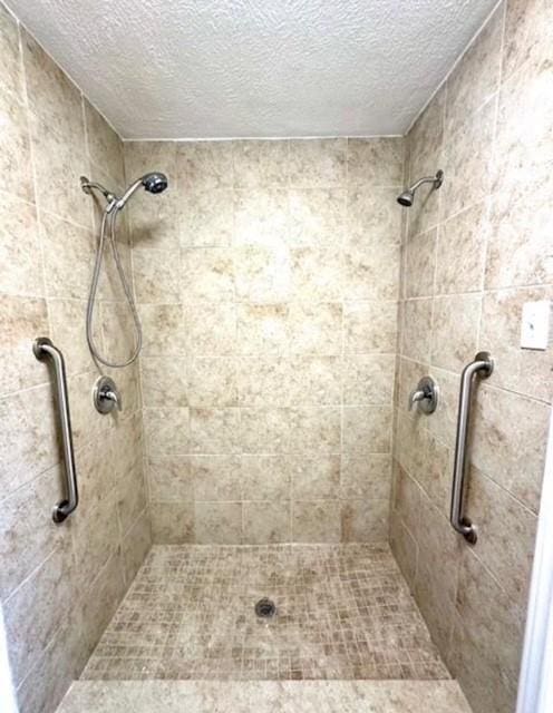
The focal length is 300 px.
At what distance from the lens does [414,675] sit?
109 centimetres

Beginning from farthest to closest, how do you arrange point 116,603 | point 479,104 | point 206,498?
point 206,498 > point 116,603 > point 479,104

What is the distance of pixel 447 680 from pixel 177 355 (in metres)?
1.71

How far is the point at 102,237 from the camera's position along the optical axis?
3.88 feet

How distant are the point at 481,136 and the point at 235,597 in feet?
6.75

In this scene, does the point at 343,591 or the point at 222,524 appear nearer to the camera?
the point at 343,591

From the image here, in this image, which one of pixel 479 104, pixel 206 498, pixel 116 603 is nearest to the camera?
pixel 479 104

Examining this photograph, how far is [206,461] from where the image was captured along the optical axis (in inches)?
65.4

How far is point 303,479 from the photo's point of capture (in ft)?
5.47

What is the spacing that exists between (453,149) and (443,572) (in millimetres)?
1559

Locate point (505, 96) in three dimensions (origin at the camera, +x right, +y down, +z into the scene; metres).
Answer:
(0.63, -0.71, 0.81)

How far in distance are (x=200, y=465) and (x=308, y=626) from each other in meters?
0.88

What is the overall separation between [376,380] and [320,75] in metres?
1.31

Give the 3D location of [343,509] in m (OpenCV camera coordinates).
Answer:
(0.38, 0.87, 1.69)

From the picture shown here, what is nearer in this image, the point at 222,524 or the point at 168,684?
the point at 168,684

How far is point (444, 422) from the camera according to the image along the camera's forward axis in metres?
1.14

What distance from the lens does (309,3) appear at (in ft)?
2.65

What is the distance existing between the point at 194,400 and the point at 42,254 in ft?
3.02

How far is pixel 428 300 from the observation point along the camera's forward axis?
1240 mm

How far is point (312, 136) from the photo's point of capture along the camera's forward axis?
1429 mm

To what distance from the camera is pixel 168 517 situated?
67.0 inches

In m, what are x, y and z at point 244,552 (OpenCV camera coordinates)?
(-0.18, 1.11, 1.68)

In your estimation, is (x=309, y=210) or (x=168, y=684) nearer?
(x=168, y=684)
